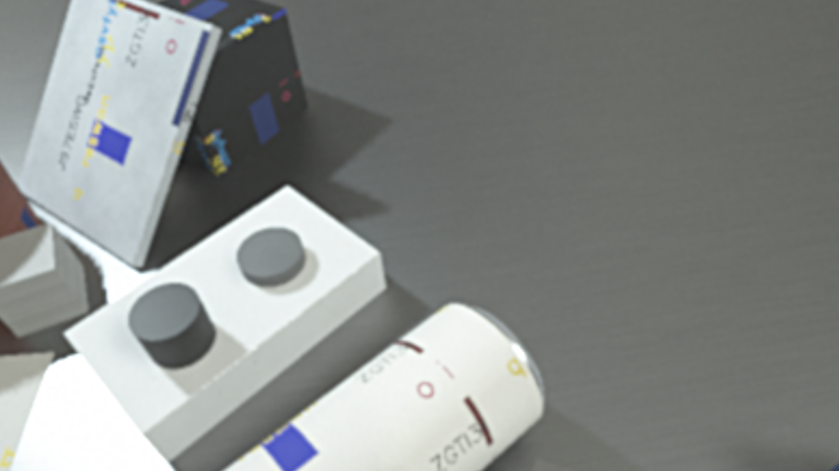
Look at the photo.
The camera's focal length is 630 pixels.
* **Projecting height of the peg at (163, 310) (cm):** 2 cm
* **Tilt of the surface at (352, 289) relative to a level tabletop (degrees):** 89 deg
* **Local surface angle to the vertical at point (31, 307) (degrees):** 0 deg
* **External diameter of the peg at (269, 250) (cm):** 3 cm
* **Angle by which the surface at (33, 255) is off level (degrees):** 0 deg
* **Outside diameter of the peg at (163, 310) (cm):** 3 cm
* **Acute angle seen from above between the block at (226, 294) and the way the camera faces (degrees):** 48 deg
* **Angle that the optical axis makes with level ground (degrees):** 46 deg
